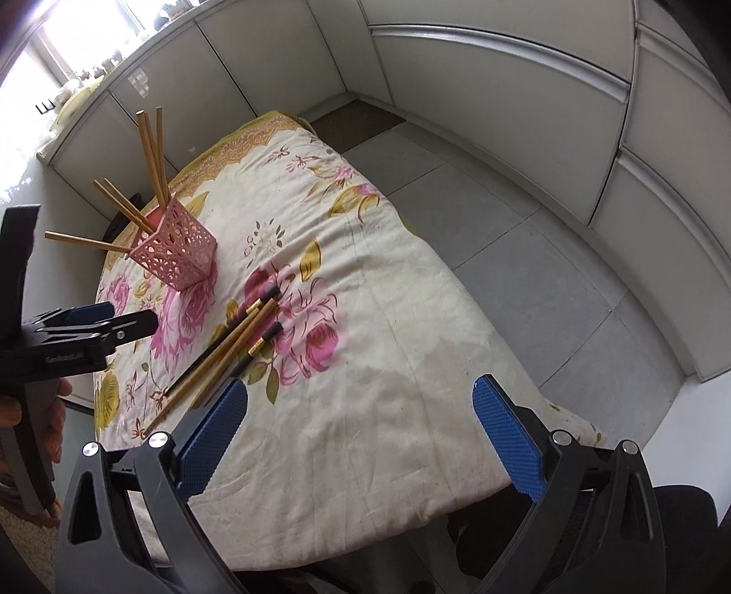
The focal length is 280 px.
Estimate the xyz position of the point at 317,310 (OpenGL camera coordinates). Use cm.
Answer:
(-3.8, -0.7, -25.1)

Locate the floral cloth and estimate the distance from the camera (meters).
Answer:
(366,320), 0.229 meters

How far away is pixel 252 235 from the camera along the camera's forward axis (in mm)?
336

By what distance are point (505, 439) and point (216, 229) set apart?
1.401ft

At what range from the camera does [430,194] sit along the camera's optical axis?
2.262 feet

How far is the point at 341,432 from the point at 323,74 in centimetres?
128.8

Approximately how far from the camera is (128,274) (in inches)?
16.91

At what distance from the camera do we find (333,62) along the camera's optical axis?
872mm

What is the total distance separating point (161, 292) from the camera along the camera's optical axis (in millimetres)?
362

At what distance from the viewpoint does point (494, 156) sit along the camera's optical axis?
0.565 meters

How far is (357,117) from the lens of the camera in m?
0.994

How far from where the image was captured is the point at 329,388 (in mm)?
214

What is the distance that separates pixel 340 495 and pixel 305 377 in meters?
0.100

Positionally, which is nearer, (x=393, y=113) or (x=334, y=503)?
(x=334, y=503)

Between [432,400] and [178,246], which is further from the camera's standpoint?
[178,246]

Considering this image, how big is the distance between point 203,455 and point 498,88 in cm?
66.2

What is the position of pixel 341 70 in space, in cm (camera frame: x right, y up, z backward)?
(-8.1, 98.7, -89.7)
